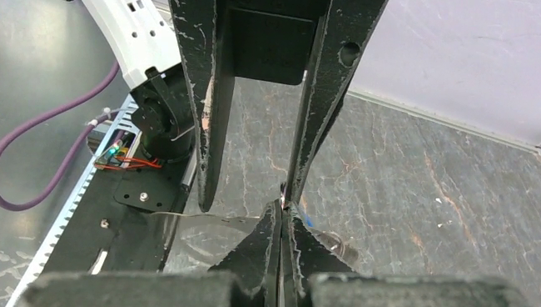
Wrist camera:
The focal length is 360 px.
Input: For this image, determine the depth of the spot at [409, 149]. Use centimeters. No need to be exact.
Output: 62 cm
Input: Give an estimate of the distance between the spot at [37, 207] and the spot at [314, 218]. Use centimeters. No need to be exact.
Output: 34 cm
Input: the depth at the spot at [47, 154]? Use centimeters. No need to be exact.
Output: 46 cm
